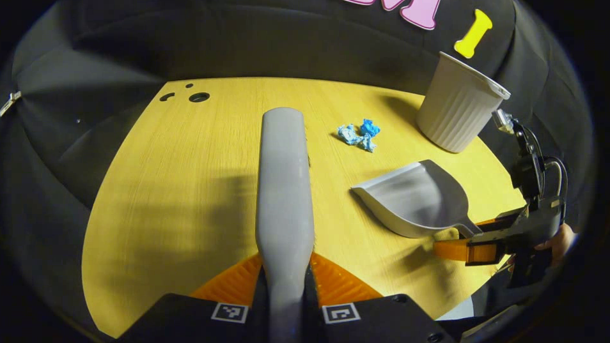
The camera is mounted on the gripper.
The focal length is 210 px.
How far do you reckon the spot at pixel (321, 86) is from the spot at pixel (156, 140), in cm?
49.8 centimeters
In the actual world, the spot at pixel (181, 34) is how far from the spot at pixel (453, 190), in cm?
72.6 centimeters
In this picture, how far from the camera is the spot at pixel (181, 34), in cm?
31.8 centimeters
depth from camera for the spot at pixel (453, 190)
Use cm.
32.9 centimeters
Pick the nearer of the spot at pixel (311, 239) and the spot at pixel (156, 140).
the spot at pixel (311, 239)
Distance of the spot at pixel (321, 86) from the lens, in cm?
58.8 centimeters
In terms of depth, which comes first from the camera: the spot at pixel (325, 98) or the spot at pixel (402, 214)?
the spot at pixel (402, 214)
